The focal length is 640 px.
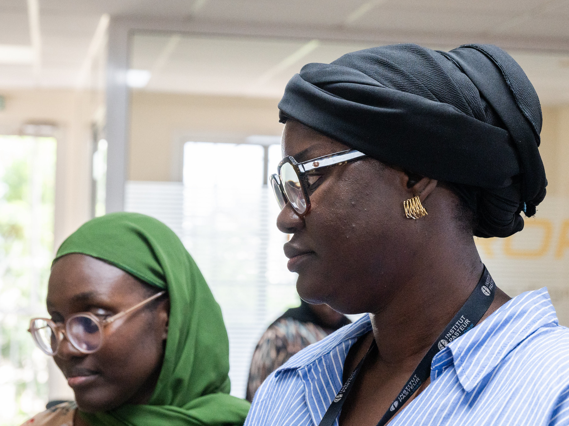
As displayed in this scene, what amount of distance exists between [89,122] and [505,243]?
3.39 metres

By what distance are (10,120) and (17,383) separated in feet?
8.53

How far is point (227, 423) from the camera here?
1.43 metres

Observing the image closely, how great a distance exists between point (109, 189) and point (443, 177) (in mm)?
3200

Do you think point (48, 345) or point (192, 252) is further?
point (192, 252)

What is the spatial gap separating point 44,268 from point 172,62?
3.39 m

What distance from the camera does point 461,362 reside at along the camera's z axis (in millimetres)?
836

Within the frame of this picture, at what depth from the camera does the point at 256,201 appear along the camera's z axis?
4.02 meters

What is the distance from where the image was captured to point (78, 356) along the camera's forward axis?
1.32 m

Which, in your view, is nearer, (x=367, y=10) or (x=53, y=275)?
(x=53, y=275)

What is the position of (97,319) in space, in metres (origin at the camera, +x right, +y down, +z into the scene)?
(-0.38, 0.22, 1.31)

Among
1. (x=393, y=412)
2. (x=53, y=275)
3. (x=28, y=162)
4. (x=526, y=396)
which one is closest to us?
(x=526, y=396)

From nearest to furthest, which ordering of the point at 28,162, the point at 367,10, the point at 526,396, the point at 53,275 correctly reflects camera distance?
1. the point at 526,396
2. the point at 53,275
3. the point at 367,10
4. the point at 28,162

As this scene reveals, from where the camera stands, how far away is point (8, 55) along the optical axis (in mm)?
5012

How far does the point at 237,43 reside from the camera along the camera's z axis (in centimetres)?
391

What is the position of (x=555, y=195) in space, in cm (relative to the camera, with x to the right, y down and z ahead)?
(176, -12, 414)

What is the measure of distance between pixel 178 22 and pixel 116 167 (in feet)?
3.07

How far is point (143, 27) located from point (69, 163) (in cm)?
314

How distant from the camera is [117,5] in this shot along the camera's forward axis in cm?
355

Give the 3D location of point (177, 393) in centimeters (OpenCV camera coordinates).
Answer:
(-24, 40, 141)

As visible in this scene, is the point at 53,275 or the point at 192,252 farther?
the point at 192,252

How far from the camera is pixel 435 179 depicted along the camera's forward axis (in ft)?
2.93

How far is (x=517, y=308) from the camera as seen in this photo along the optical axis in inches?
34.0
